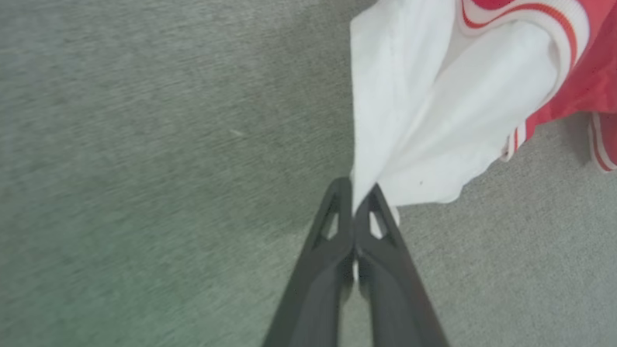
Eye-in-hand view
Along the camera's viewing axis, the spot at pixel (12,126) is 12.6cm out.
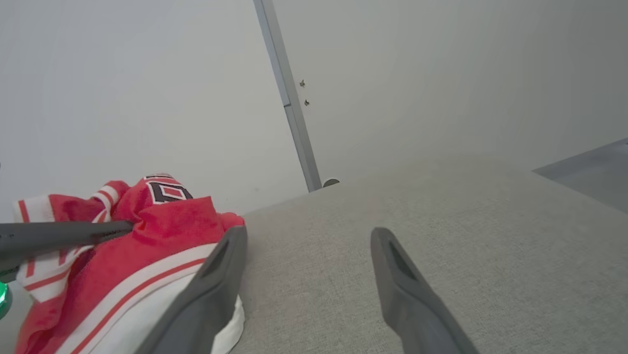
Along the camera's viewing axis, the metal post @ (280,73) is 59.0cm out.
